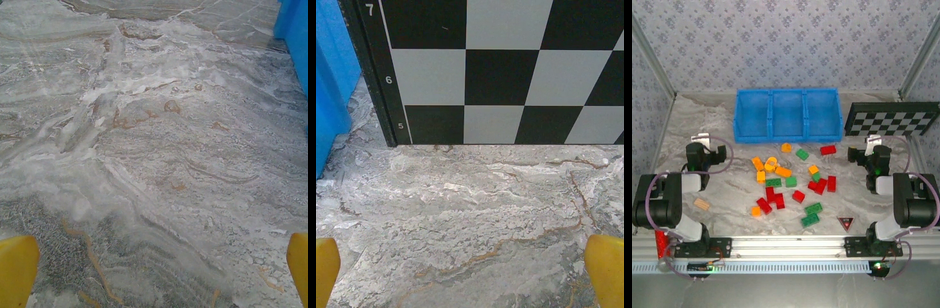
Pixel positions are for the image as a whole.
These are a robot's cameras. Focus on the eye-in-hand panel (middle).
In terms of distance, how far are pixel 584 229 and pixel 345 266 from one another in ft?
0.479

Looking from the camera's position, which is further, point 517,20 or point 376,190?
point 376,190

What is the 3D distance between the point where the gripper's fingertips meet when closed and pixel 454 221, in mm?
67

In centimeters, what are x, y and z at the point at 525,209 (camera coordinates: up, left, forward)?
(-3.7, -3.6, 16.6)

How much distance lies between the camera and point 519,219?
16.2 cm

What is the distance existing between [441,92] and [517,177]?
0.080 meters

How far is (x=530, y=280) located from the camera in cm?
14.0

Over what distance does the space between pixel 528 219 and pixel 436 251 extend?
0.061 meters

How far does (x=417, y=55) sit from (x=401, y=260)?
0.116 meters

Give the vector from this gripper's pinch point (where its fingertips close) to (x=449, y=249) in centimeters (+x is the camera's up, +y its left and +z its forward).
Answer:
(-2.2, 1.0, 5.5)

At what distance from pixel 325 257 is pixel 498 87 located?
0.406 feet

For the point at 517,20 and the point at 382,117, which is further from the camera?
the point at 382,117

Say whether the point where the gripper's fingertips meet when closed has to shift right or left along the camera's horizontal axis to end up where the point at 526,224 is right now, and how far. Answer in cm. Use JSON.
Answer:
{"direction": "right", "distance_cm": 3.9}

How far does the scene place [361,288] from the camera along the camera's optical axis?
134 millimetres

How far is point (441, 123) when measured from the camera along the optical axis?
0.178 m

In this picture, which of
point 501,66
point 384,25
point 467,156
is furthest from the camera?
point 467,156

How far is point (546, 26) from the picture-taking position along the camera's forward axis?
0.125 meters

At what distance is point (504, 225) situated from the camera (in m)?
0.159

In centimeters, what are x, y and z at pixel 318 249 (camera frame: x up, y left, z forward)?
(-3.2, 5.0, 8.0)

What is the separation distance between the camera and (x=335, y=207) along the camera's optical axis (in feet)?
0.530

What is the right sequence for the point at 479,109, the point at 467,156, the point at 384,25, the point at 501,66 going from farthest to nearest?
the point at 467,156 > the point at 479,109 > the point at 501,66 > the point at 384,25

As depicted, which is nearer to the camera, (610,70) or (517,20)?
(517,20)

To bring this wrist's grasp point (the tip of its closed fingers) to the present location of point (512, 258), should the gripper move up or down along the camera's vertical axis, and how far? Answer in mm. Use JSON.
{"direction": "down", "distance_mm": 26}

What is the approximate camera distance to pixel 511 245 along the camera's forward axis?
0.152 m

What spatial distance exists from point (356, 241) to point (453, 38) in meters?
0.130

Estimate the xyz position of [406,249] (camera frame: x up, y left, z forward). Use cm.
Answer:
(-5.7, 3.8, 14.7)

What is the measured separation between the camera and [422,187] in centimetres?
17.4
